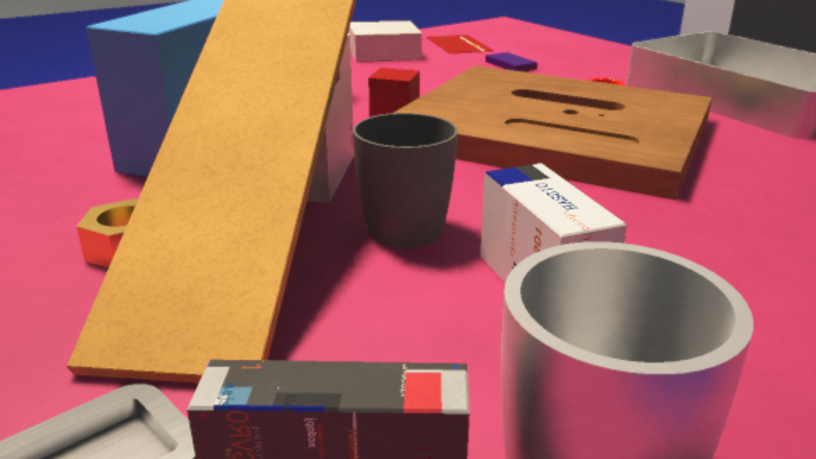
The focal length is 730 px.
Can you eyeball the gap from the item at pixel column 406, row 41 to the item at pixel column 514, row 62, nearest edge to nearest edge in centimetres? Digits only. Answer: 6.8
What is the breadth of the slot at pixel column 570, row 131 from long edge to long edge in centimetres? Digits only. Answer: 2.2
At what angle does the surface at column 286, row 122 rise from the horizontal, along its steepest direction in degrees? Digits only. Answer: 26
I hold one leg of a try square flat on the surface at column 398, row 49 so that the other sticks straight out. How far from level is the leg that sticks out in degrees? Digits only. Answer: 0
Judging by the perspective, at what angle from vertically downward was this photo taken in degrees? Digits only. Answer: 63
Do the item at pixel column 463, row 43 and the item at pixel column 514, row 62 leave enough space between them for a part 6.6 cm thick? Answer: No
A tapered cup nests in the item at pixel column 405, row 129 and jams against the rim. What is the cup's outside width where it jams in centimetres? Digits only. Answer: 5.3
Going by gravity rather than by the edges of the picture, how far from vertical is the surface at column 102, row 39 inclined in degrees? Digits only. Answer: 0
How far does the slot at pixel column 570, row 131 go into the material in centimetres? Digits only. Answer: 0.3
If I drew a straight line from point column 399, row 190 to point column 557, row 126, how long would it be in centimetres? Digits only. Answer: 19.7
